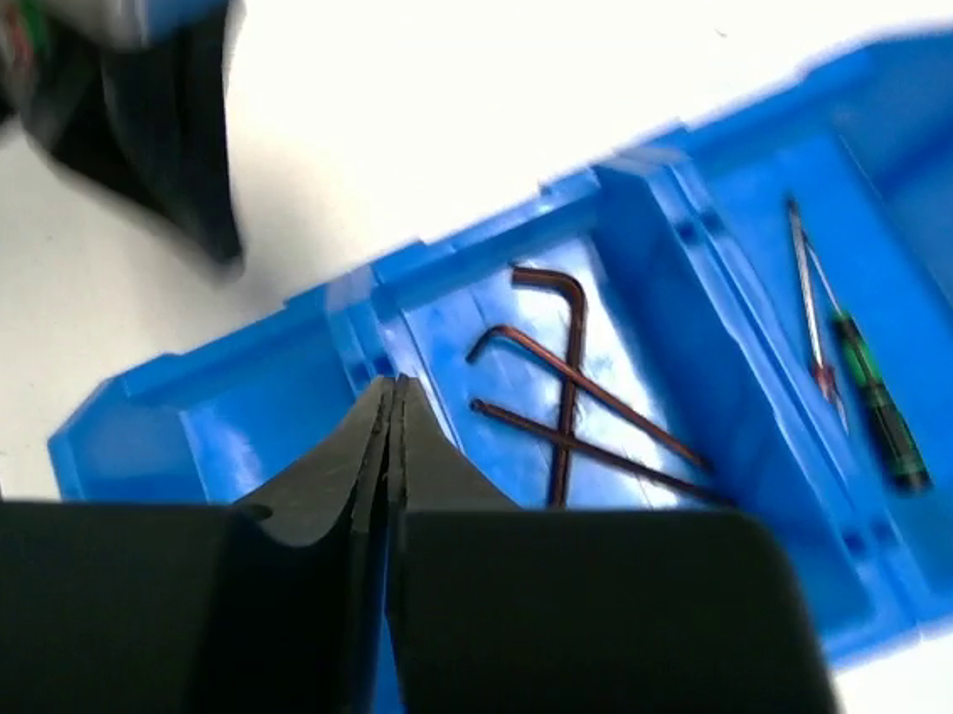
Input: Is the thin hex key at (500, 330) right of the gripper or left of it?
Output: Right.
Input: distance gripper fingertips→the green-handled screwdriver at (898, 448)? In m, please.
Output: Approx. 0.311 metres.
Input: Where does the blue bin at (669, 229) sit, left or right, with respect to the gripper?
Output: Right.
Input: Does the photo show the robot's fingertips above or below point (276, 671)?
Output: Above.
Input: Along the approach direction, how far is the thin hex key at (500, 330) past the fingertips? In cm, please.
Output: Approx. 15.7 centimetres.
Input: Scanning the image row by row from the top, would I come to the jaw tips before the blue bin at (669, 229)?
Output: No.
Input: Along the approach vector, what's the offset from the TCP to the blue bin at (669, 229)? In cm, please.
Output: Approx. 12.9 centimetres.
